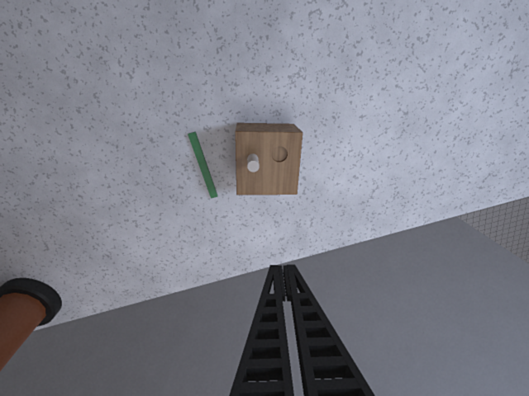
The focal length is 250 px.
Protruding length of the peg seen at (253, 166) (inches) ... 1.0 in
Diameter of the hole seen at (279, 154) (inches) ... 0.7 in
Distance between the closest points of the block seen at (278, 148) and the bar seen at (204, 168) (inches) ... 1.3 in
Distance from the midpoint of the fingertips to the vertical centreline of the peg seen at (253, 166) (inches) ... 0.8 in
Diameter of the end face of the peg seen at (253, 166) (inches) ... 0.5 in
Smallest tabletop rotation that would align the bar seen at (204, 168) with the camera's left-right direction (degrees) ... 77°
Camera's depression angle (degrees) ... 64°
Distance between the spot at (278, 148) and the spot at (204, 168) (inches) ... 4.3 in
